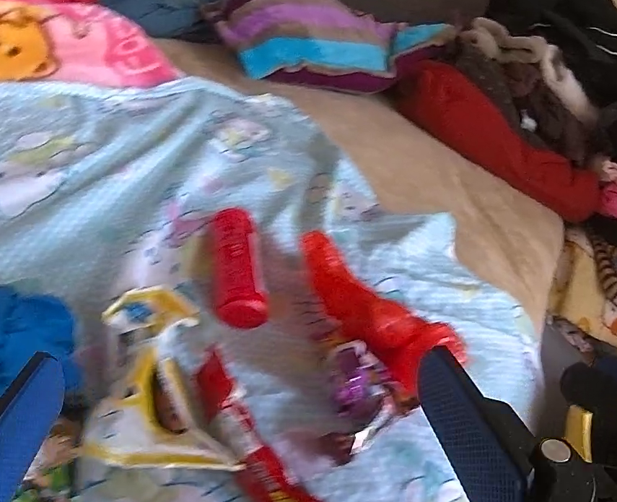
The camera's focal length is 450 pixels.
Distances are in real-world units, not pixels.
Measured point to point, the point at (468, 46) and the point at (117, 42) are 0.741 m apart.
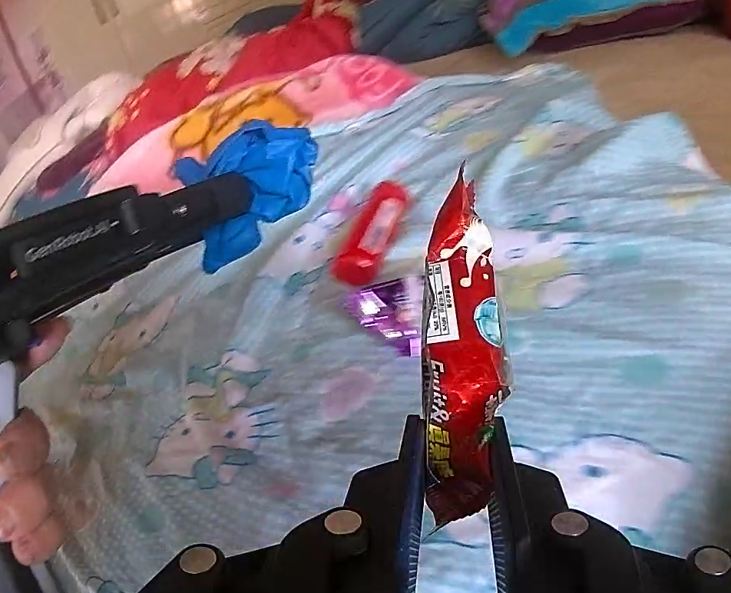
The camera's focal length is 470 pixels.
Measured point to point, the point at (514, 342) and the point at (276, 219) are 0.140 m apart.
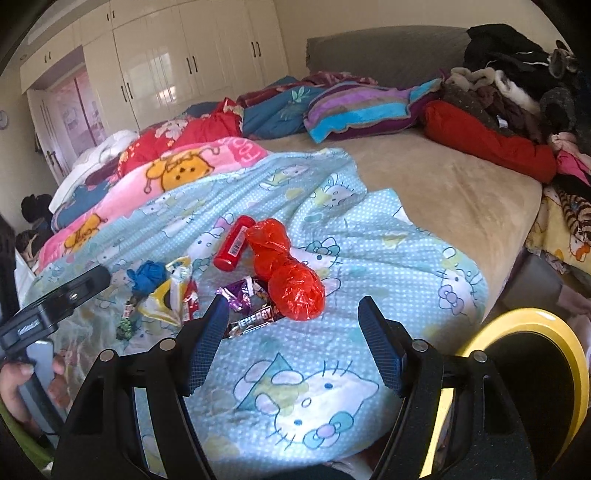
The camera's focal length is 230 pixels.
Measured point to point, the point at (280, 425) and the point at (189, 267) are 0.236 m apart.
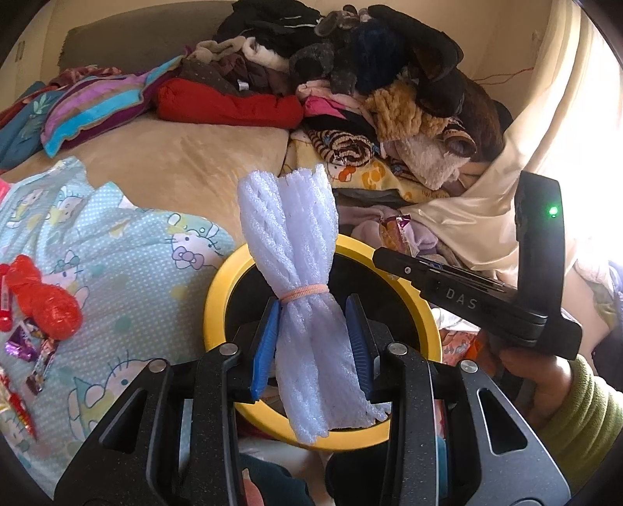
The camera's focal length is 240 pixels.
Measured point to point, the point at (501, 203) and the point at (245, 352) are 0.888 m apart.
